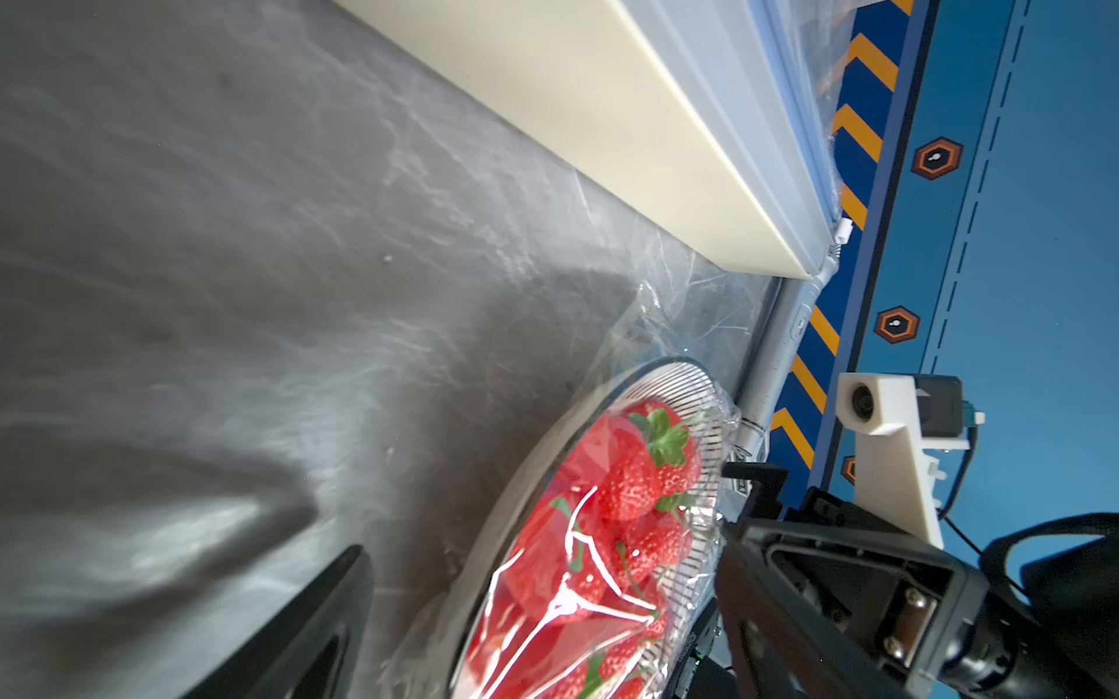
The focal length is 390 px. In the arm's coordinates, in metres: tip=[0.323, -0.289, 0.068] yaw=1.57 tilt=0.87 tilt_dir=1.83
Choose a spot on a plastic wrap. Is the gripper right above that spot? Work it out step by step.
Plastic wrap: pixel (580, 588)
Where the gripper would land: (430, 480)
Gap right in the image ≈ 0.032 m
Gap up in the image ≈ -0.041 m
Image right, in the arm's axes = (cos(yaw), sin(yaw)) = (cos(1.57), sin(1.57)) = (0.001, 1.000)
Image up, in the arm's axes = (-sin(yaw), cos(yaw)) = (-1.000, 0.001)
Move = gap right × image right + gap up × image up = 0.032 × (0.001, 1.000) + (-0.041) × (-1.000, 0.001) = (0.041, 0.032) m
New position = tip + move = (0.323, -0.289) + (0.041, 0.032) = (0.364, -0.257) m
Distance to move = √(0.041² + 0.032²) = 0.052 m
Lined up (within 0.02 m)? 0.052 ≥ 0.02, so no
